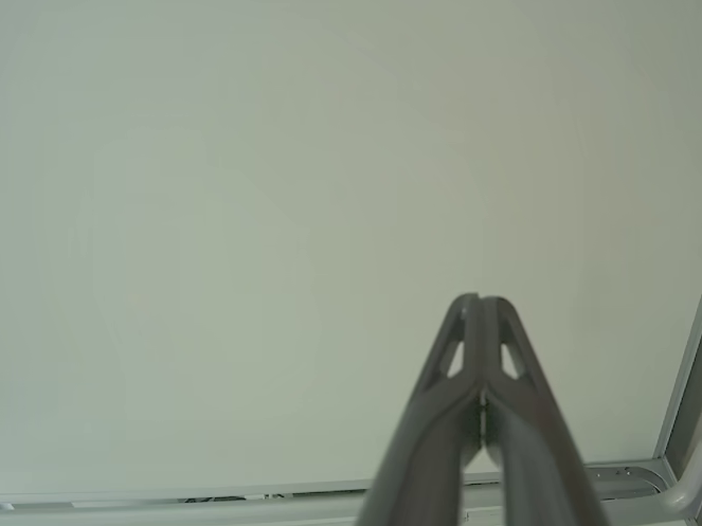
What's the camera's distance to the point at [136, 186]?
About 67.2 centimetres.
Quick one: the point at [280, 415] or the point at [56, 168], which is farther out from the camera?
The point at [280, 415].
Estimate the distance between the camera and the point at [402, 241].
About 68.1 centimetres.
Is the point at [438, 66] at a shallower depth than the point at [34, 202]? Reply YES or NO.
YES.
What depth would a depth sensor at the camera report for the point at [239, 482]?
About 92.6 centimetres.
